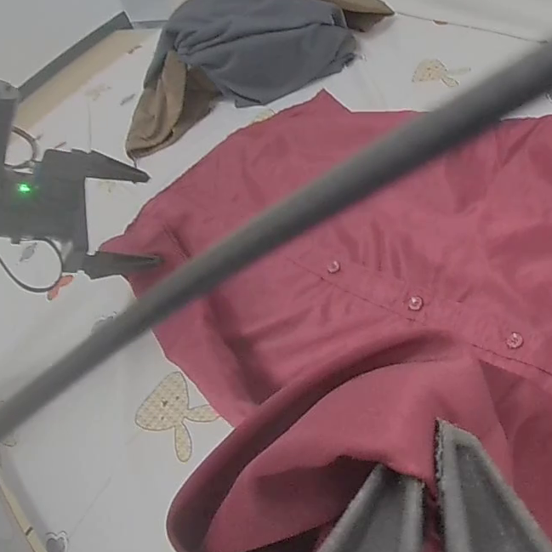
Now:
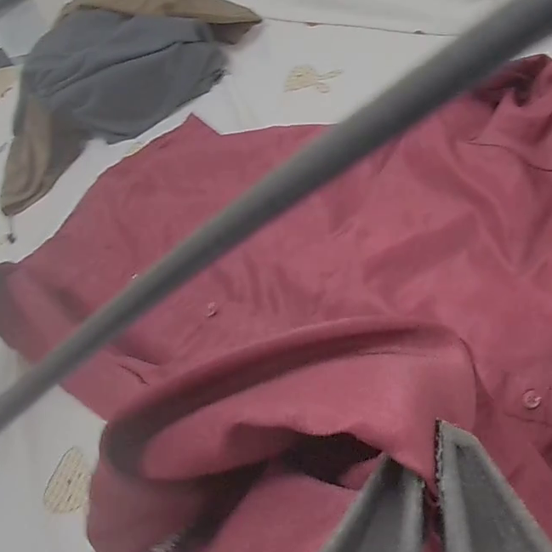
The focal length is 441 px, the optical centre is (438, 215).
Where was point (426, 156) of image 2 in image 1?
[551, 155]
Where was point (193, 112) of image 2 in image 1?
[324, 89]
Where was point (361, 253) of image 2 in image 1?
[485, 234]
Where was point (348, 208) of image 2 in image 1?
[473, 194]
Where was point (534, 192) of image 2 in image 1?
out of view
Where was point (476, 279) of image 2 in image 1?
out of view
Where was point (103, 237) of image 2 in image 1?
[229, 189]
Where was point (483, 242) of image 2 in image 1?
out of view
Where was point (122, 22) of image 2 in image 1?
out of view
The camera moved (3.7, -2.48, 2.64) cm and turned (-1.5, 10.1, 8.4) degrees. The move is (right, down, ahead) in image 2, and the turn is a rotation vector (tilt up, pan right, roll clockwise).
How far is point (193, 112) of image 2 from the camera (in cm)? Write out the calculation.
In image 1: (324, 89)
Lens distortion: too large to triangulate
Depth by eye ≈ 56.5 cm
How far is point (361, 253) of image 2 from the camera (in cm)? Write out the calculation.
In image 1: (485, 234)
Lens distortion: small
Without the rotation = (485, 234) rotated by (1.5, -10.1, -8.4) degrees = (409, 221)
Disparity in x = 409 − 361 = 48 px
Pixels from centre = 409 − 438 = -29 px
Depth = (focal length × move right − pixels from centre × move ahead) ÷ disparity = (441 × 3.7 − (-29) × 2.64) ÷ 48 = (1631.7 − (-76.56)) ÷ 48 = 1708.26 ÷ 48 = 35.6 cm
